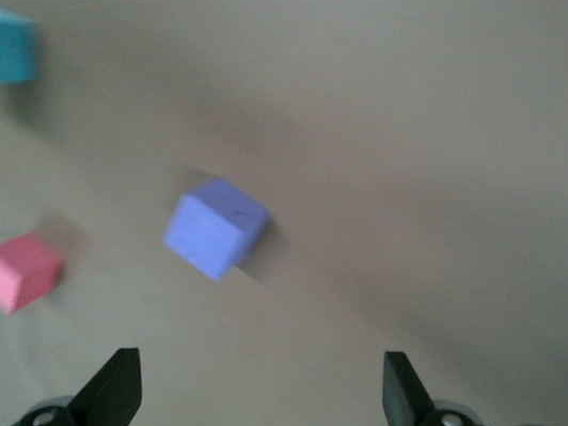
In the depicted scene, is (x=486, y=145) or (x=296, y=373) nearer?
(x=486, y=145)

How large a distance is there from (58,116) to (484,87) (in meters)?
0.44

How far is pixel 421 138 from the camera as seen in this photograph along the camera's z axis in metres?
0.34

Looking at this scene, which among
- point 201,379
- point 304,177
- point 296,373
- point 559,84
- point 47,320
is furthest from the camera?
point 47,320

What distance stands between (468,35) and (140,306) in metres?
0.45

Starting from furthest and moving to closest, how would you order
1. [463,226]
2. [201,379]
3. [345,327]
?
1. [201,379]
2. [345,327]
3. [463,226]

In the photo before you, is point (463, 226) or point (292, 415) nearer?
point (463, 226)

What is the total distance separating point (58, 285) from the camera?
1.818 feet

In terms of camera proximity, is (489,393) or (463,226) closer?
(463,226)

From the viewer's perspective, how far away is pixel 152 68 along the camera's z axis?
0.40 m

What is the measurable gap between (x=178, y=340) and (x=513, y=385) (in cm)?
36.5

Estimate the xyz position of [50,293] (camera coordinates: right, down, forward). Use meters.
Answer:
(-0.317, 0.109, 0.566)

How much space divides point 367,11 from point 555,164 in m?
0.19

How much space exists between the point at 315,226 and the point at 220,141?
12.4 cm

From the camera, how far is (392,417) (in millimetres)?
135

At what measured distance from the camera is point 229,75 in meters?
0.38

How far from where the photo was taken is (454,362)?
388 millimetres

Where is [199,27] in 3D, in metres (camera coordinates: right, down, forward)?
(-0.077, -0.169, 0.374)

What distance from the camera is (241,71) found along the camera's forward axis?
0.37 meters

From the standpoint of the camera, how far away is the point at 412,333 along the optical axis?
1.294ft

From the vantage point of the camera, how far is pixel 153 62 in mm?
402

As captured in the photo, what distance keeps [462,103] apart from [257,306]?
0.932ft

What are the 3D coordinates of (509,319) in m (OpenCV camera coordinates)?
(0.198, 0.094, 0.357)
